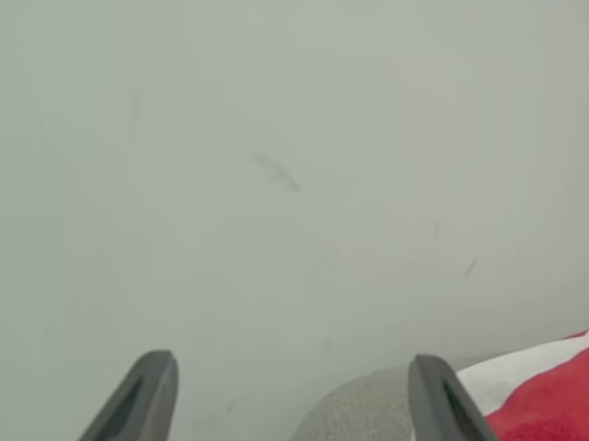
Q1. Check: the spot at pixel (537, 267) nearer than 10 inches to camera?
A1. No

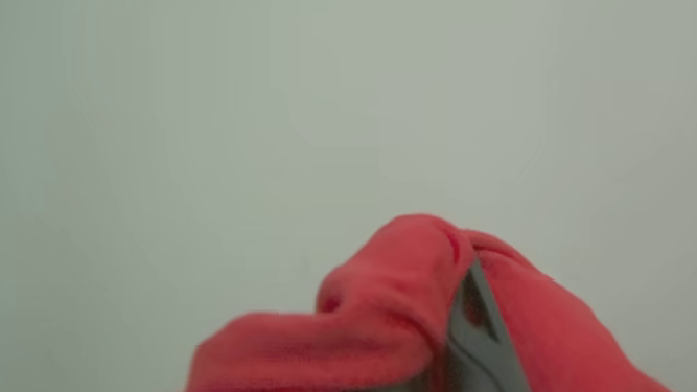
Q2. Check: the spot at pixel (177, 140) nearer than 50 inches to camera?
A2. Yes

